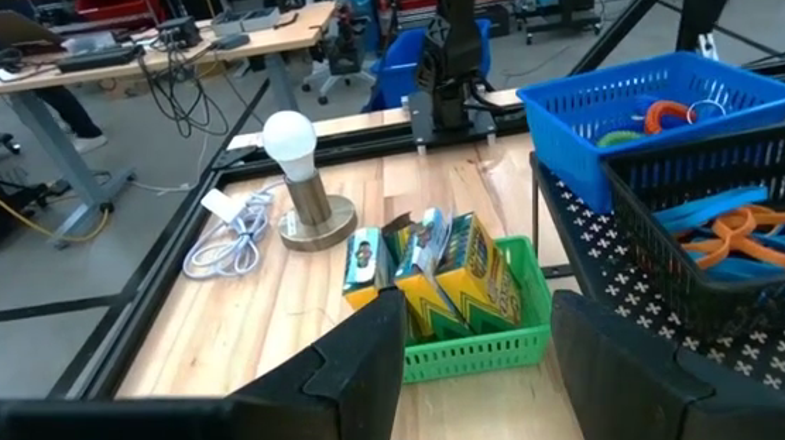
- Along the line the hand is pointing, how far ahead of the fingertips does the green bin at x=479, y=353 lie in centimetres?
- Approx. 21.1 centimeters
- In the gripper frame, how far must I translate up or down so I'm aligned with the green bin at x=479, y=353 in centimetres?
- Down by 15.7 centimeters
